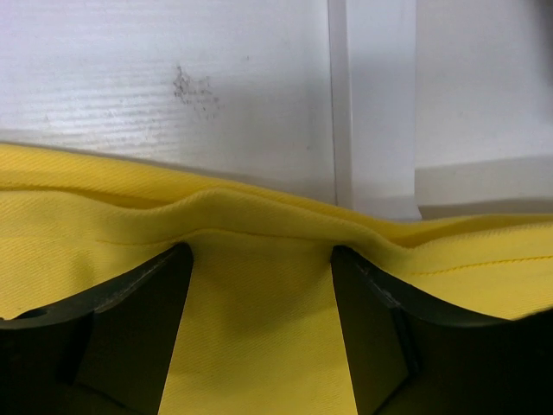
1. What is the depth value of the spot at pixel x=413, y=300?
84 millimeters
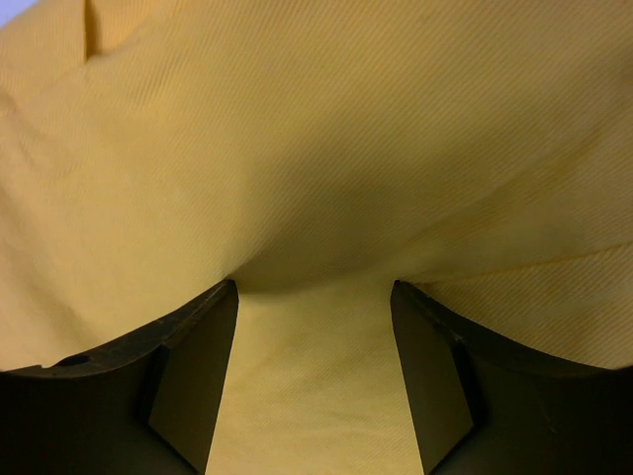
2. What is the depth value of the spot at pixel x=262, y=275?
142 millimeters
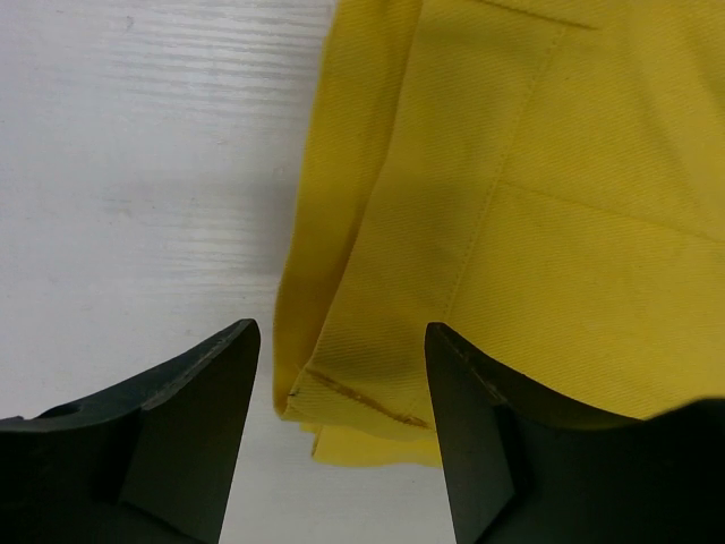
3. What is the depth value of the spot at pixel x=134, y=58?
155 millimeters
